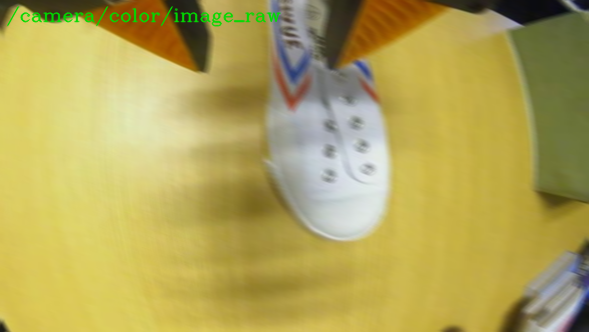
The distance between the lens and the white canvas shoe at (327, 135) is 7.9 in.
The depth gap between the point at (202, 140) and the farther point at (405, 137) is 1.9 in.
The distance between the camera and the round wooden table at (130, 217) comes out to 8.0 in.
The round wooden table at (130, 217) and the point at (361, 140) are 7.5 in apart.
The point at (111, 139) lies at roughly 7.8 in from the camera.
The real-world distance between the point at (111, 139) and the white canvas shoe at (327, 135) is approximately 6.6 in.
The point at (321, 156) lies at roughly 7.9 in from the camera.
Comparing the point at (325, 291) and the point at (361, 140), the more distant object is the point at (325, 291).
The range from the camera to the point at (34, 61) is 6.7 in.
